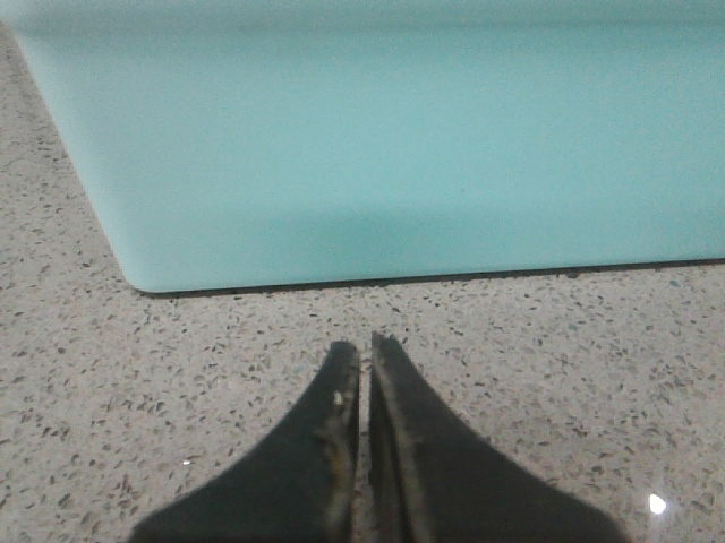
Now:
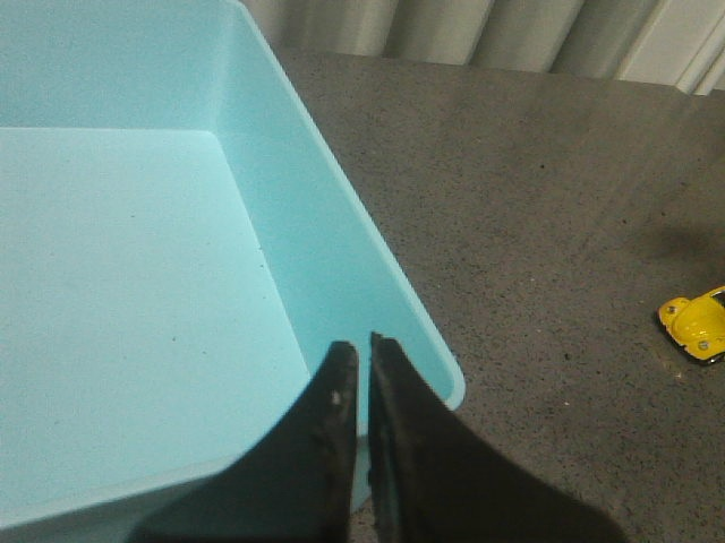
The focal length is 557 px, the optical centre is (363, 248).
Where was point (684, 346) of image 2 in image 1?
out of view
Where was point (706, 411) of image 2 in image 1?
out of view
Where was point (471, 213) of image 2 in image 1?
out of view
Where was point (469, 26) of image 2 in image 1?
out of view
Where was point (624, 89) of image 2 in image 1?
out of view
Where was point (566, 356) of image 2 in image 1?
out of view
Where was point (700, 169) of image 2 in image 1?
out of view
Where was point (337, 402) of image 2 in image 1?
on the gripper
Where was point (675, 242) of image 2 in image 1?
out of view
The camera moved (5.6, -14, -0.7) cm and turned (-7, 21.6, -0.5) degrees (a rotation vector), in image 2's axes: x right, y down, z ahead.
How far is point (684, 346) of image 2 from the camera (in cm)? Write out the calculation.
In image 1: out of view, so can't triangulate
Depth ≈ 39.1 cm
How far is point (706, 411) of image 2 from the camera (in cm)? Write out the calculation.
In image 1: out of view, so can't triangulate
Depth ≈ 36.1 cm
